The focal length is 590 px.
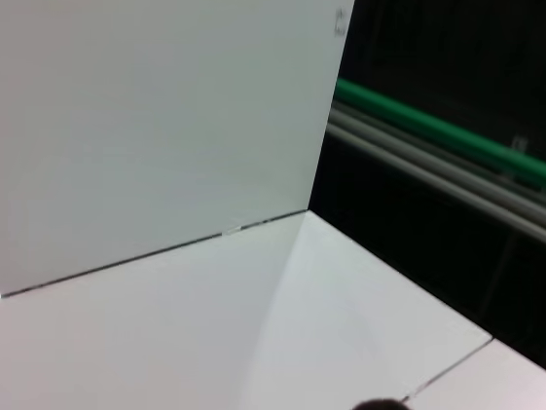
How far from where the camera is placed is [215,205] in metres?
0.89

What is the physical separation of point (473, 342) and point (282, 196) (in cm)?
36.8

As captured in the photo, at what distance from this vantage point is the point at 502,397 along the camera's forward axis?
2.337ft

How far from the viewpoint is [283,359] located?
71.4cm

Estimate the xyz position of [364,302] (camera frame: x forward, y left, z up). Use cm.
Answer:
(83.7, -12.9, -13.7)

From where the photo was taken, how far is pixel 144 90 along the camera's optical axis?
712 mm

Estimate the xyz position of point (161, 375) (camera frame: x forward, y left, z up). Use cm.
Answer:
(66.4, 12.5, -19.0)

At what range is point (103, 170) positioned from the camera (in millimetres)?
732

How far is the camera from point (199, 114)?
78.2 cm

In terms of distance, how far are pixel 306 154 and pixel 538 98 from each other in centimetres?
106.0

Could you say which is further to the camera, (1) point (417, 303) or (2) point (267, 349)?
(1) point (417, 303)

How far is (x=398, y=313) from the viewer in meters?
0.83

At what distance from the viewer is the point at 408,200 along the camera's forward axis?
1.79m

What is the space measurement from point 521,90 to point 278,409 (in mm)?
1429

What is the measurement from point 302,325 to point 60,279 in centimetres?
31.9

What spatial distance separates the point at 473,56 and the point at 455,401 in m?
1.37

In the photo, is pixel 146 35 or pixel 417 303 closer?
pixel 146 35

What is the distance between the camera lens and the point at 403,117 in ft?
4.86

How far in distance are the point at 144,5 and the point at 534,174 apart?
0.93 m

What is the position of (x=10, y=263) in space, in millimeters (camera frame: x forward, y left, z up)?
(709, 315, -70)
